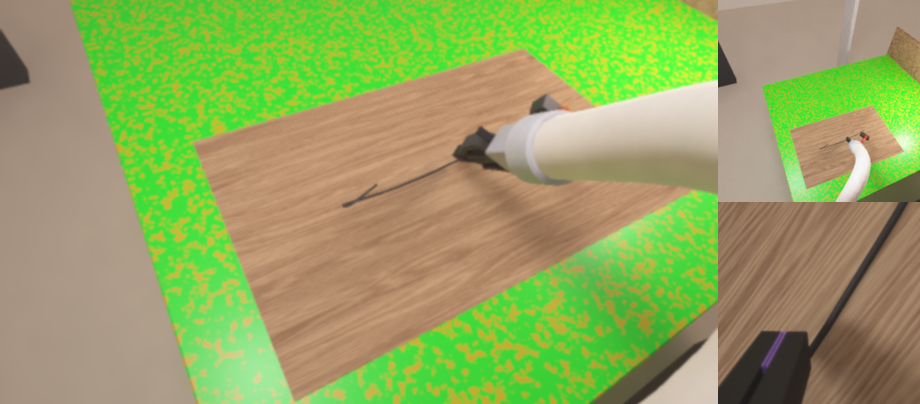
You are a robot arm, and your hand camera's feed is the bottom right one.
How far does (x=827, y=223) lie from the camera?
0.144 m

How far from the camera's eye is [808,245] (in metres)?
0.150

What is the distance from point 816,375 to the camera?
137mm

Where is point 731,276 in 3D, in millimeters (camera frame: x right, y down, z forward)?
(-52, -17, 185)

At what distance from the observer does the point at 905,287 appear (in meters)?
0.114

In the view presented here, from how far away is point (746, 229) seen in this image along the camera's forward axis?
183 millimetres

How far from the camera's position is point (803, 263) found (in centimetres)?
15.1

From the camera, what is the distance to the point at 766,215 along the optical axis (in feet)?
0.570

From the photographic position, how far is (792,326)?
0.150m

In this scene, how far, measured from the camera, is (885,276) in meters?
0.120
